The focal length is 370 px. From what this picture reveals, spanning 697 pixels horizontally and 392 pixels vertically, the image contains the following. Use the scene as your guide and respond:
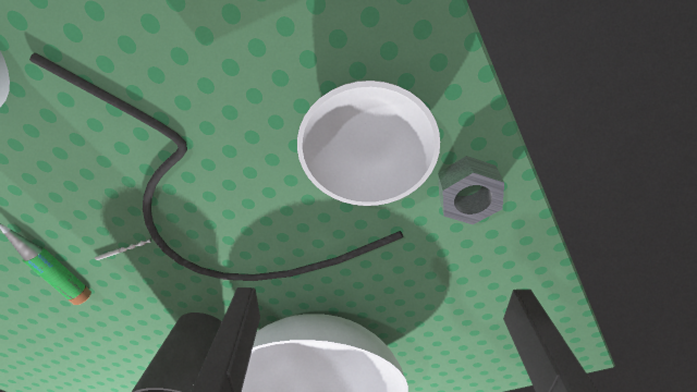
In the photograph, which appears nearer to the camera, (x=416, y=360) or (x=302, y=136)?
(x=302, y=136)

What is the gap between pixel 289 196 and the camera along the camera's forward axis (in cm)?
27.1

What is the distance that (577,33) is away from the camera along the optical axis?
0.91 meters

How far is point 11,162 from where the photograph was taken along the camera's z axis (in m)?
0.26

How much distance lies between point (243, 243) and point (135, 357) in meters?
0.25

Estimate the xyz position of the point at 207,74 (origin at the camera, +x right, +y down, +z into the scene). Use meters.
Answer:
(-0.084, -0.072, 0.217)

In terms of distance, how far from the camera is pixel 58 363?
17.41 inches

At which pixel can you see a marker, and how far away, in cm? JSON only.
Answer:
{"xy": [48, 268], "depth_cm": 31.2}

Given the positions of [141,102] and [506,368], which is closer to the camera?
[141,102]

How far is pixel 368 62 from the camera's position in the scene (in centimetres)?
20.9

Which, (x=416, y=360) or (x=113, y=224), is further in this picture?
(x=416, y=360)

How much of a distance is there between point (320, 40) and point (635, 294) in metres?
1.84

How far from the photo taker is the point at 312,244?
0.988 feet

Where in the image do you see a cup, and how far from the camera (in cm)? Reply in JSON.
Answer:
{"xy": [180, 355], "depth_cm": 32.4}

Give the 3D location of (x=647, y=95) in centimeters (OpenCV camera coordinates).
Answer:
(81.4, -27.4, 99.5)

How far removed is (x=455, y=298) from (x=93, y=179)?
314 millimetres

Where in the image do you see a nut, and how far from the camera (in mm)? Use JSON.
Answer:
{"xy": [474, 201], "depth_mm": 257}

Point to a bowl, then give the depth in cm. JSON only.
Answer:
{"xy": [368, 143], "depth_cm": 23.6}

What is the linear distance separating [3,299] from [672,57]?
1379 millimetres

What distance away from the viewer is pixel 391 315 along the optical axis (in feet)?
1.17

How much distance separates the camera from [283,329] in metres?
0.31
